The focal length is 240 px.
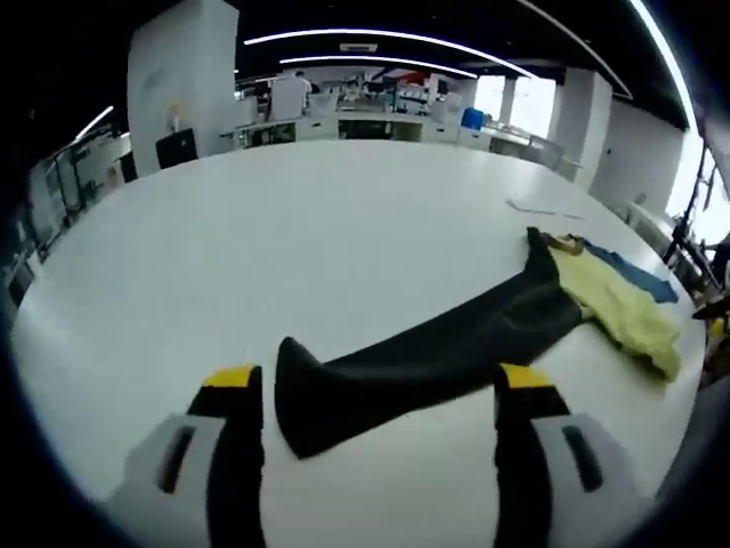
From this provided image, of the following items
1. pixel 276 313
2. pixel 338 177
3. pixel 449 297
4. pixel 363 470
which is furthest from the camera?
pixel 338 177

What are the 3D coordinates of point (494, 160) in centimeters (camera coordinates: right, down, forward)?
(47.4, -43.0, 80.6)

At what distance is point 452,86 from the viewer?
4.024 meters

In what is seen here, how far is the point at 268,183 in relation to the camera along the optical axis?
1.499 ft

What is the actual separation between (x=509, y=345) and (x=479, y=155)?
0.893 m

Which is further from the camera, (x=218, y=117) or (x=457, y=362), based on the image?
(x=218, y=117)

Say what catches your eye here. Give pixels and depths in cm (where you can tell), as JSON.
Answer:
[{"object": "blue garment", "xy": [639, 276]}, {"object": "long black garment", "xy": [434, 354], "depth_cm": 17.3}, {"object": "crumpled yellow garment", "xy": [622, 306]}, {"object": "white table", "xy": [285, 251], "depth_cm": 27.6}]

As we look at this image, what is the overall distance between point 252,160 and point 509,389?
80.4cm

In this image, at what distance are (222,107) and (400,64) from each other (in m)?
5.332

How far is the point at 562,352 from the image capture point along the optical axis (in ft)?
0.579

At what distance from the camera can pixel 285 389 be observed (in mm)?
138

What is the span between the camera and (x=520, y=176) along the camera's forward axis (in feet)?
2.215

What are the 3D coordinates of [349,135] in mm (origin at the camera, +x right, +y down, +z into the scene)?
(-344, -1759, 2830)

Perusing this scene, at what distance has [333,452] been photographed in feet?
0.390

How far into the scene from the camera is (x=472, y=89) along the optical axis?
16.835 feet

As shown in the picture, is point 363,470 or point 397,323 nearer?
point 363,470

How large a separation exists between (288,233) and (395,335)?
20.1 centimetres

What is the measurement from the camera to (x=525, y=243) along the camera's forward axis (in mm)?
327
